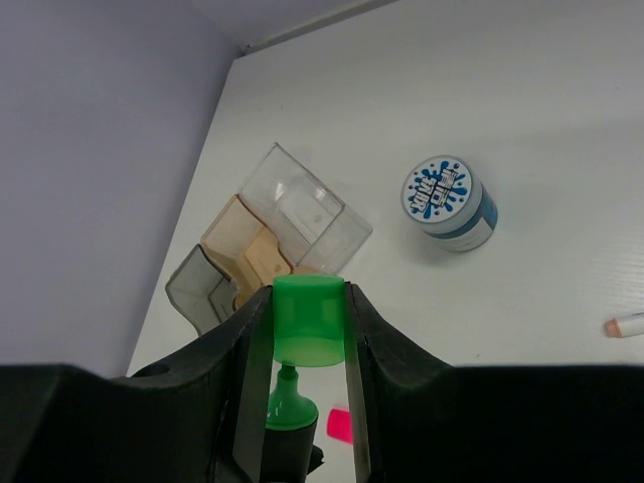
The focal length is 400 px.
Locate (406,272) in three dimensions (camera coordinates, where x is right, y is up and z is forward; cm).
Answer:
(8.1, -2.7, 39.5)

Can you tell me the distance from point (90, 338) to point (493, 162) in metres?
0.62

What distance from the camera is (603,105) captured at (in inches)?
13.23

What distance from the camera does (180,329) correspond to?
58.0 cm

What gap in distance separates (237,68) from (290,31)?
4.72 inches

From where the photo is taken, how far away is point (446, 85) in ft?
1.45

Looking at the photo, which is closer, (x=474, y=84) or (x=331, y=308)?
(x=331, y=308)

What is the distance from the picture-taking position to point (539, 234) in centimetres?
33.2

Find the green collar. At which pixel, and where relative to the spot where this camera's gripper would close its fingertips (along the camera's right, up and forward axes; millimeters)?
[290, 409], offset (-8, -44, 3)

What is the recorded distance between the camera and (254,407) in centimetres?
9.4

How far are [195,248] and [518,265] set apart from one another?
37.5 cm

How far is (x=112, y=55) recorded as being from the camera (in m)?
0.61

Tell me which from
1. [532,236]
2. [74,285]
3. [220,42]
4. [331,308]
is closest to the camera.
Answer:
[331,308]

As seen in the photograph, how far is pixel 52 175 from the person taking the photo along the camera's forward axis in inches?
22.03

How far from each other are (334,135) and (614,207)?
0.32 metres

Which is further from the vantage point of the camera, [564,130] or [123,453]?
[564,130]

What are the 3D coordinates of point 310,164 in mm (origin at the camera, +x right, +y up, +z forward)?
(-18, 107, 532)

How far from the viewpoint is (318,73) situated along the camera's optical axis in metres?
0.59
